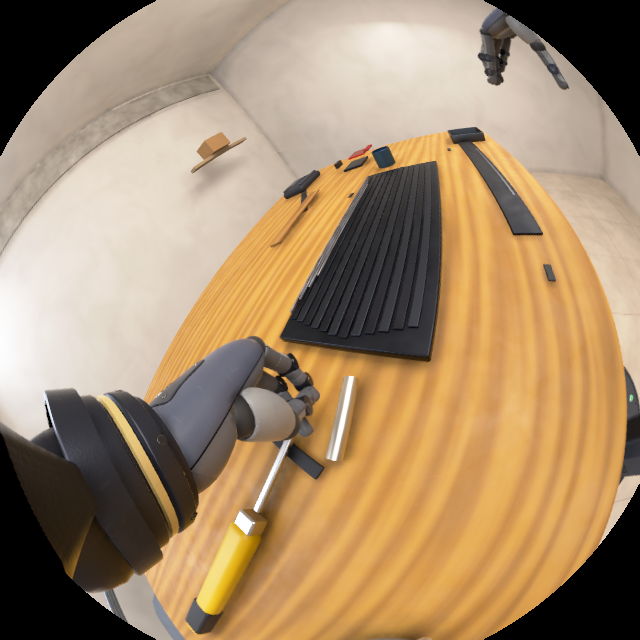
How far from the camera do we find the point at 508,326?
0.546ft

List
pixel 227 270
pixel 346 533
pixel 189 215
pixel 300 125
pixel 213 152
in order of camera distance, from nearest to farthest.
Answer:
1. pixel 346 533
2. pixel 227 270
3. pixel 213 152
4. pixel 189 215
5. pixel 300 125

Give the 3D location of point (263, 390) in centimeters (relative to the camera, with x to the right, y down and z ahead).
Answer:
(-2.9, 3.6, 10.3)

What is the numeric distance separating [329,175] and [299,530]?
1148mm

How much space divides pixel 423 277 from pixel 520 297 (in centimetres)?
12.6

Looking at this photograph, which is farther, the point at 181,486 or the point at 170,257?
the point at 170,257

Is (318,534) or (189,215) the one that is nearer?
(318,534)

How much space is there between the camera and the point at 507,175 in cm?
27.4

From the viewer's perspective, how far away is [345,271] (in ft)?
1.076

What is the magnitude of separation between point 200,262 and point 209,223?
0.386 meters

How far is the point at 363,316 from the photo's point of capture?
258mm

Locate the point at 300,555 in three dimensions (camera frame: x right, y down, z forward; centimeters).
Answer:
(-2.1, 25.0, 13.0)

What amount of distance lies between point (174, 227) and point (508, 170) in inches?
81.67

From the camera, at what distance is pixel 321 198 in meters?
0.678

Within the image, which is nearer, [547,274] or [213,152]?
[547,274]

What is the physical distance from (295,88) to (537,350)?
9.244 ft

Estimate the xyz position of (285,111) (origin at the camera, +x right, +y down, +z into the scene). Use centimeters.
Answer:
(-39.5, -238.4, 163.4)

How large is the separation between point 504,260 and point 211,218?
2.130 meters

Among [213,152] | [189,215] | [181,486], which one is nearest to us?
[181,486]

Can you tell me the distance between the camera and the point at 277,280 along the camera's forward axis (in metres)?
0.471

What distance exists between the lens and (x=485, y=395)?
0.149 m

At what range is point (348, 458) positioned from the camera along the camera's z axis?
0.608 ft

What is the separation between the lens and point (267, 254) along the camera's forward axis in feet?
1.983
